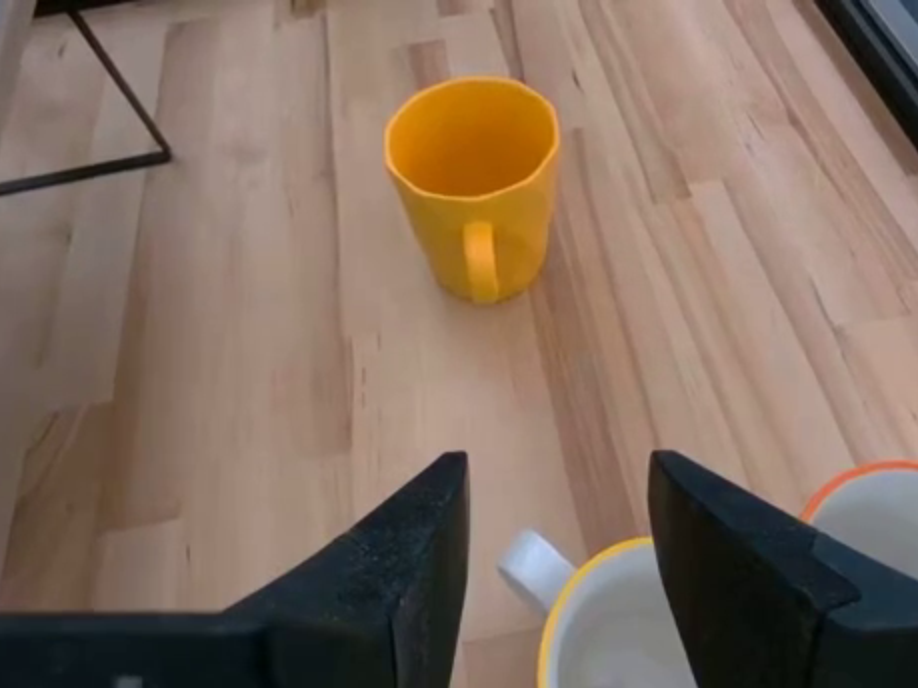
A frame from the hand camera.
Query: In the gripper's own frame, what's the up/down move from the current aim to the orange-rimmed mug near 907,511?
Result: 0.07 metres down
Query: Find the left/right offset of the orange-rimmed mug near 907,511 relative to the tips of the gripper.
Result: 0.13 metres to the right
Query: Estimate how much forward motion is left before the fingertips draw level with the orange-rimmed mug near 907,511.
Result: 0.10 metres
